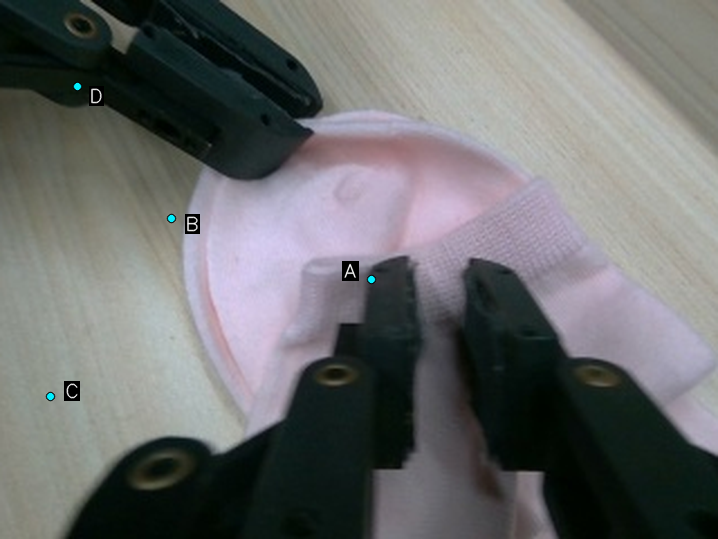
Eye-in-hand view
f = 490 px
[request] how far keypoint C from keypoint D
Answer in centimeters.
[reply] 7.1
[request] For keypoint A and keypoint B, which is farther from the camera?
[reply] keypoint B
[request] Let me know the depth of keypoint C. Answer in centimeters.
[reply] 11.9
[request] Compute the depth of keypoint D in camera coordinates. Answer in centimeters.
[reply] 9.7
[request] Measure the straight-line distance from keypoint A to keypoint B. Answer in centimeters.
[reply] 6.9
